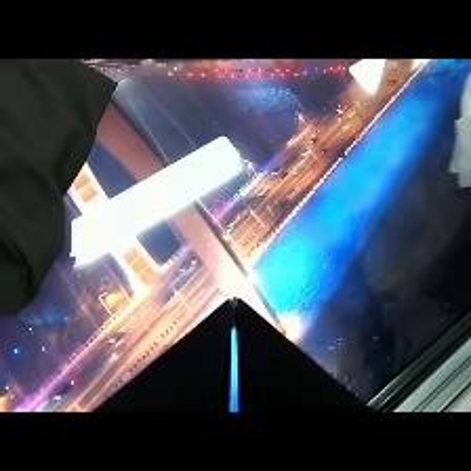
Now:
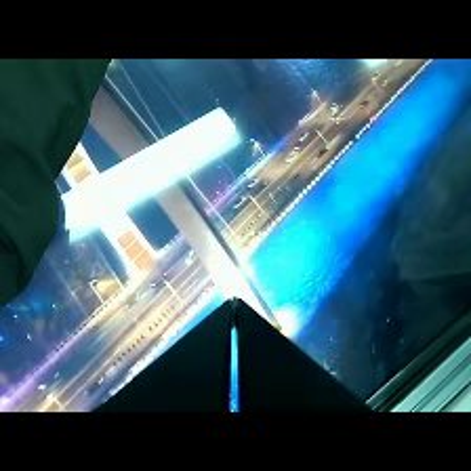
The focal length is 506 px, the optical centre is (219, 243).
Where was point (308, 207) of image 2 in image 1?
[304, 219]
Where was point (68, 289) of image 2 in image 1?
[79, 302]
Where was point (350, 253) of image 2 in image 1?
[346, 260]
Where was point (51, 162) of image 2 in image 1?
[59, 181]
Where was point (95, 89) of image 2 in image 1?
[101, 114]
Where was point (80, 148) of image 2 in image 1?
[87, 169]
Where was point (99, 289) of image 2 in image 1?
[108, 302]
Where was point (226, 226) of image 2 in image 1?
[229, 237]
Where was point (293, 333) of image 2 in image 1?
[297, 337]
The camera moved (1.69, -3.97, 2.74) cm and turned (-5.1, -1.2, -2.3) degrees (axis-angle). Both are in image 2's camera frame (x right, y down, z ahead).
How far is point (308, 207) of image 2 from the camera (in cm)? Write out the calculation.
Same point in image 1: (304, 219)
Lens distortion: small
Corrected for the turn = (304, 219) rotated by (5.1, 1.2, 2.3) degrees = (317, 177)
Parallax in y = 177 - 207 = -30 px
Pixels from centre = 177 - 243 = -66 px
Depth = (focal length * move down - pixels from centre * move ahead) / parallax = (506 * (-3.97) - (-66) * 2.74) / (-30) = (-2008.82 - (-180.84)) / (-30) = -1827.98 / (-30) = 60.9 cm
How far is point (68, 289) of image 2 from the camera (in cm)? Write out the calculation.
Same point in image 1: (79, 302)
Lens distortion: small
Corrected for the turn = (79, 302) rotated by (5.1, 1.2, 2.3) degrees = (90, 251)
Parallax in y = 251 - 289 = -38 px
Pixels from centre = 251 - 243 = 8 px
Depth = (focal length * move down - pixels from centre * move ahead) / parallax = (506 * (-3.97) - 8 * 2.74) / (-38) = (-2008.82 - 21.92) / (-38) = -2030.74 / (-38) = 53.4 cm
